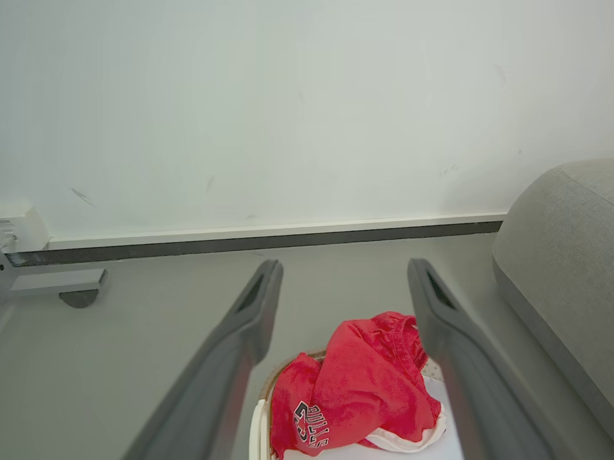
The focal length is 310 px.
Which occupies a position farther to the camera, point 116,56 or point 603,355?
point 116,56

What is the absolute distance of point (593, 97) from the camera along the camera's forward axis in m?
0.681

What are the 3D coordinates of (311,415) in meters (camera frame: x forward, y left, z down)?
(0.373, -0.006, 0.229)

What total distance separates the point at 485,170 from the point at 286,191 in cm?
51.7

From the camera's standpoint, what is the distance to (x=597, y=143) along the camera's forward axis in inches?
29.78

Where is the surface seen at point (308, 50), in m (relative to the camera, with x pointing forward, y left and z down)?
(0.586, -0.005, -0.332)

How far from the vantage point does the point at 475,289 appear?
0.712m

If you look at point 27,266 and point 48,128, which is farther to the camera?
point 27,266

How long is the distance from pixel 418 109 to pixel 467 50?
5.61 inches

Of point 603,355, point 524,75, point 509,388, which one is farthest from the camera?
point 524,75

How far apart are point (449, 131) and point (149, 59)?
0.624 metres

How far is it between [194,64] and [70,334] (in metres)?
0.566

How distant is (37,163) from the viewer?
0.652 m

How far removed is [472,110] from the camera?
0.677 m

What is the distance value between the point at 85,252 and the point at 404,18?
2.786 ft

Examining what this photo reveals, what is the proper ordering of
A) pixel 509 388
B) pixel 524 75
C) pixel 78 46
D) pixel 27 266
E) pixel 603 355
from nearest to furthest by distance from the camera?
pixel 509 388
pixel 603 355
pixel 78 46
pixel 524 75
pixel 27 266

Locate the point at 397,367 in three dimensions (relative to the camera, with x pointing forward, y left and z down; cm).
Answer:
(39.5, -12.0, 18.2)

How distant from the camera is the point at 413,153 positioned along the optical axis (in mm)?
727

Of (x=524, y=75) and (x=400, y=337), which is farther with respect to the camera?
(x=524, y=75)

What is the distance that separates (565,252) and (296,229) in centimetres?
56.3

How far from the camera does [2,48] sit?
0.539 meters

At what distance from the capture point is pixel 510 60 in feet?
2.036

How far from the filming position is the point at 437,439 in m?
0.395
